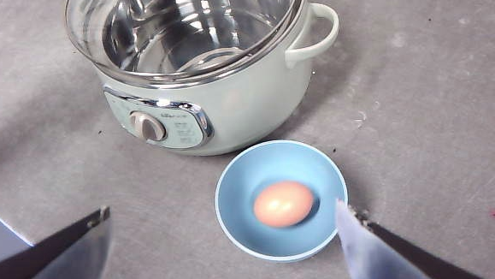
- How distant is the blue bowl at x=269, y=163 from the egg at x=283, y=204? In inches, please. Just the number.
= 1.9
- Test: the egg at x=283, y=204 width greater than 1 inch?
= Yes
